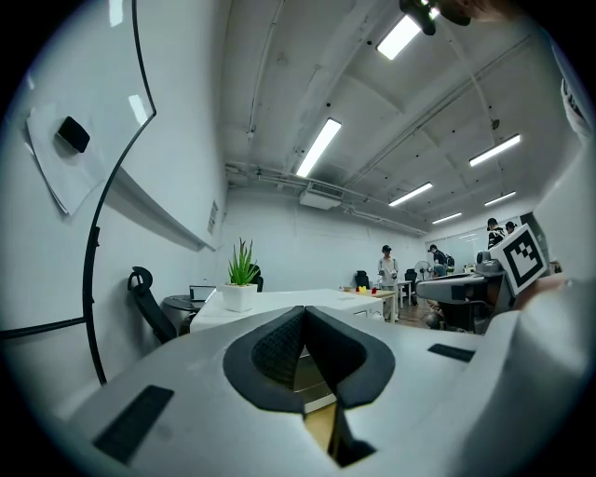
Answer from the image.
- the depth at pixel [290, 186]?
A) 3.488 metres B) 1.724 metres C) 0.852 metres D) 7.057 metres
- A) 3.488 metres
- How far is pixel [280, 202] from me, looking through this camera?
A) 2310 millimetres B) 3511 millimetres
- B) 3511 millimetres
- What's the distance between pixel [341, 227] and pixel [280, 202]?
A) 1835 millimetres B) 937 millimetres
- A) 1835 millimetres
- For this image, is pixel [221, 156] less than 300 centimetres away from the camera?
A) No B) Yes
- B) Yes
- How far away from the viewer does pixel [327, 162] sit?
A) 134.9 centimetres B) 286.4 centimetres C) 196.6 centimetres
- B) 286.4 centimetres
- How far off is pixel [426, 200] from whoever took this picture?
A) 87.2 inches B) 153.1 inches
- B) 153.1 inches
